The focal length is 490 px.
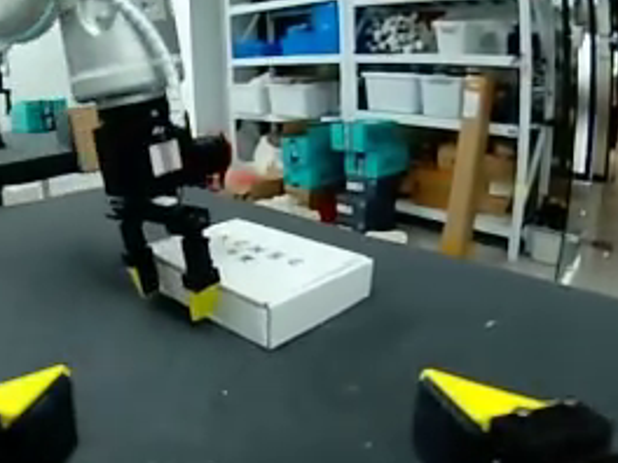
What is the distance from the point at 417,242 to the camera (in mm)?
2809

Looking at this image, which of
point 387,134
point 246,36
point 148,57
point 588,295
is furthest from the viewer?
point 246,36

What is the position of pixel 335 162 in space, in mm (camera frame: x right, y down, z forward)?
(168, -418, 2982)

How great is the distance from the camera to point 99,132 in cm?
38.2

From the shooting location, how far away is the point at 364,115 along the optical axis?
2965mm

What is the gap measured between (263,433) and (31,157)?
136.0cm

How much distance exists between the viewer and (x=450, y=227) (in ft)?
8.199

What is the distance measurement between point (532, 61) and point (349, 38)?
119.0cm

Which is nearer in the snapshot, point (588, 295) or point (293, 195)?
point (588, 295)

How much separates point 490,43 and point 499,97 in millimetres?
332

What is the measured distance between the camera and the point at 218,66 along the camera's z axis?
3765 millimetres

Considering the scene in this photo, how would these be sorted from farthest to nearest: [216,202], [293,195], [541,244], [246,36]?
[246,36], [293,195], [541,244], [216,202]

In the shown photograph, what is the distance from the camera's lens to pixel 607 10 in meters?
3.678

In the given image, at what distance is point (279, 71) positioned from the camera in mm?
3652

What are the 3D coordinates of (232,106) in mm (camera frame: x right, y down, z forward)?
(-592, -988, 3757)

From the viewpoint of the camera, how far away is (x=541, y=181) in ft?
8.351

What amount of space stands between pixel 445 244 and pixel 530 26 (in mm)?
1212

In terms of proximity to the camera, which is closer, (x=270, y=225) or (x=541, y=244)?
(x=270, y=225)

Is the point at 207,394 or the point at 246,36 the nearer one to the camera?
the point at 207,394

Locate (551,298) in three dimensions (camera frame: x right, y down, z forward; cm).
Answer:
(26.6, 7.6, 48.9)

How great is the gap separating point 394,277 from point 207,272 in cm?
23.7

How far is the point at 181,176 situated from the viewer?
1.308 feet

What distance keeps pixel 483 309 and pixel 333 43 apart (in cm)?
287.8
